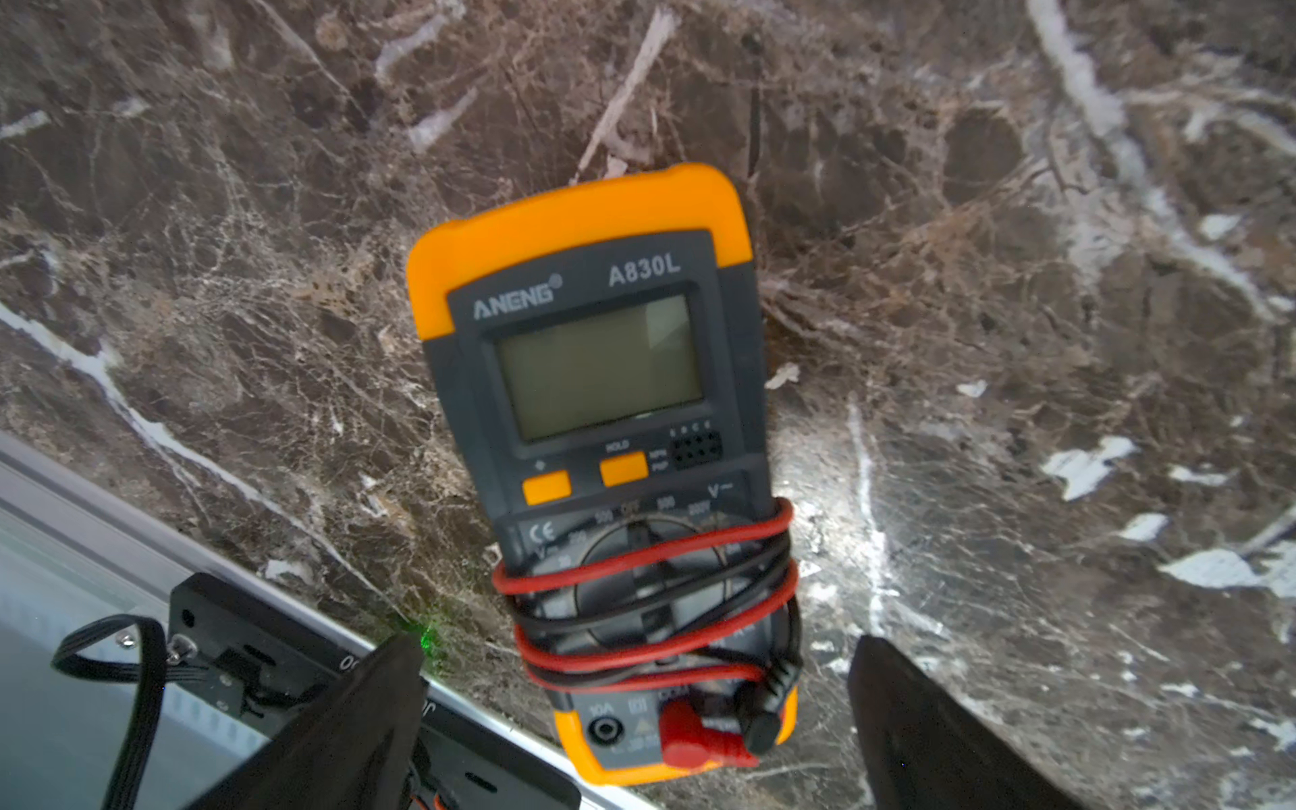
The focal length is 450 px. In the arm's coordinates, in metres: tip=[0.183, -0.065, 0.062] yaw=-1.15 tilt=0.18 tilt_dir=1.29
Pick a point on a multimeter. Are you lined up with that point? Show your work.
Multimeter: pixel (587, 302)
Where the gripper would land: (637, 636)
Gap right in the image ≈ -0.012 m
Gap up in the image ≈ 0.067 m
Image right, in the arm's axes = (cos(yaw), sin(yaw)) = (cos(-1.15), sin(-1.15)) = (0.408, -0.913)
Image up, in the arm's axes = (-sin(yaw), cos(yaw)) = (0.913, 0.408)
Move = gap right * image right + gap up * image up = -0.012 * (0.408, -0.913) + 0.067 * (0.913, 0.408) = (0.056, 0.038) m
Goal = tip + move = (0.183, -0.065) + (0.056, 0.038) = (0.239, -0.027) m
Length of the move = sqrt(0.056^2 + 0.038^2) = 0.068 m
Lined up (within 0.02 m)? 0.068 >= 0.02, so no
